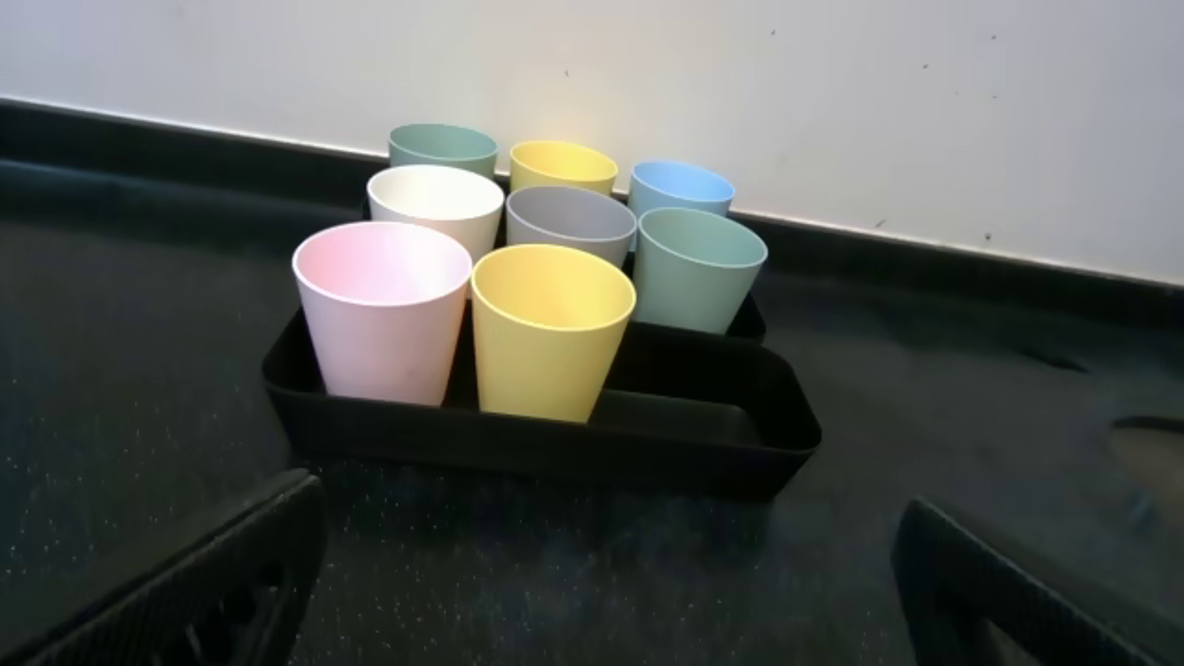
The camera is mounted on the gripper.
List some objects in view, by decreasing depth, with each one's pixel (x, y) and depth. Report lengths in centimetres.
1. blue cup: [653, 184]; 43.8 cm
2. yellow cup: [533, 163]; 43.1 cm
3. green cup: [409, 145]; 42.5 cm
4. gray cup: [598, 224]; 37.3 cm
5. white cup: [465, 206]; 37.0 cm
6. black plastic tray: [676, 411]; 34.7 cm
7. green cup: [694, 271]; 32.4 cm
8. yellow cup: [550, 322]; 31.2 cm
9. pink cup: [383, 302]; 29.9 cm

